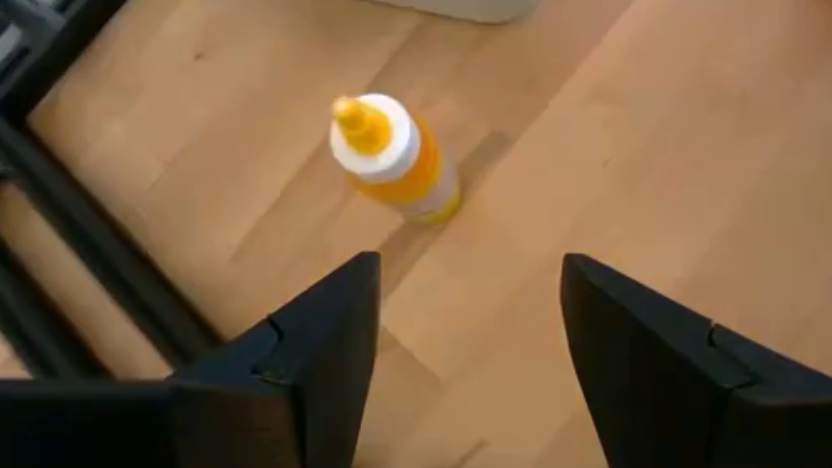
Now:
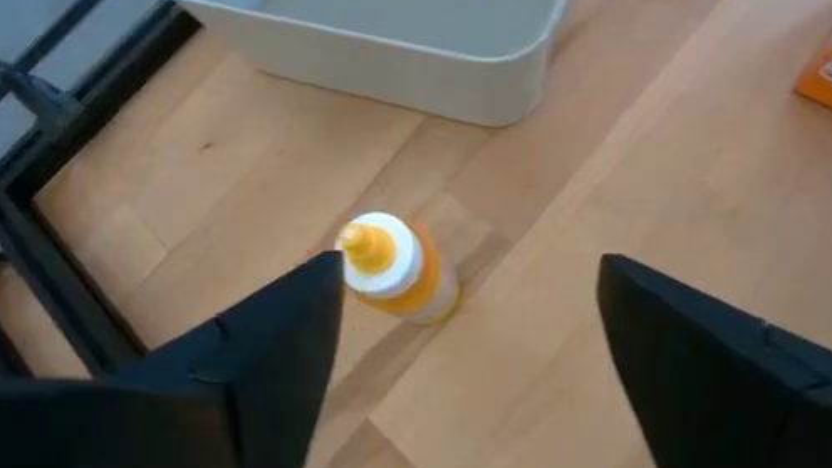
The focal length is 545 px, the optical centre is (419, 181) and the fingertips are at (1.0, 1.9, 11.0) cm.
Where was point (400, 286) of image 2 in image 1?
[395, 169]
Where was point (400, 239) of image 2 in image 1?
[396, 119]
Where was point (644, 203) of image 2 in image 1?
[650, 96]
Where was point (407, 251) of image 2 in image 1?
[404, 134]
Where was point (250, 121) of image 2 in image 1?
[242, 29]
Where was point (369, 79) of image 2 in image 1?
out of view
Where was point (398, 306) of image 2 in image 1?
[395, 194]
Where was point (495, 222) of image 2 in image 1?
[495, 120]
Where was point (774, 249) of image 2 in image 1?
[783, 137]
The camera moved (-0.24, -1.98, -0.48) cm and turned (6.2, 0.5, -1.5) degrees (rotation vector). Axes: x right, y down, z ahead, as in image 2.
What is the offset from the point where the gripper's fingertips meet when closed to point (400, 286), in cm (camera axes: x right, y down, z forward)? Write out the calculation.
Same point in image 1: (395, 169)
Lens distortion: small
Corrected for the turn = (395, 169) rotated by (-6.2, -0.5, 1.5) degrees = (390, 227)
Parallax in y = 227 − 286 = -59 px
Pixels from centre = 227 − 181 = 46 px
Depth = (focal length × move down − pixels from centre × move ahead) ÷ parallax = (545 × (-1.98) − 46 × (-0.48)) ÷ (-59) = (-1079.1 − (-22.08)) ÷ (-59) = -1057.02 ÷ (-59) = 17.9 cm
Right of the camera = (x − centre x) × depth ÷ focal length = (400 − 419) × 17.9 ÷ 545 = -0.6 cm
Down from the camera = (y − centre y) × depth ÷ focal length = (286 − 181) × 17.9 ÷ 545 = 3.4 cm
Offset = (right, down, depth) − fingertips = (-0.6, 3.4, 17.9) − (1.0, 1.9, 11.0) = (-1.6, 1.5, 6.9) cm
If I closed now, would that point be between the fingertips? no
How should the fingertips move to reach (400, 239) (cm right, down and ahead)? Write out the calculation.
Same point in image 1: (396, 119)
Lens distortion: small
Corrected for the turn = (396, 119) rotated by (-6.2, -0.5, 1.5) degrees = (392, 178)
Parallax in y = 178 − 239 = -61 px
Pixels from centre = 178 − 181 = -3 px
Depth = (focal length × move down − pixels from centre × move ahead) ÷ parallax = (545 × (-1.98) − (-3) × (-0.48)) ÷ (-61) = (-1079.1 − 1.44) ÷ (-61) = -1080.54 ÷ (-61) = 17.7 cm
Right of the camera = (x − centre x) × depth ÷ focal length = (400 − 419) × 17.7 ÷ 545 = -0.6 cm
Down from the camera = (y − centre y) × depth ÷ focal length = (239 − 181) × 17.7 ÷ 545 = 1.9 cm
Offset = (right, down, depth) − fingertips = (-0.6, 1.9, 17.7) − (1.0, 1.9, 11.0) = (-1.6, 0.0, 6.7) cm
If I closed now, would that point be between the fingertips? no
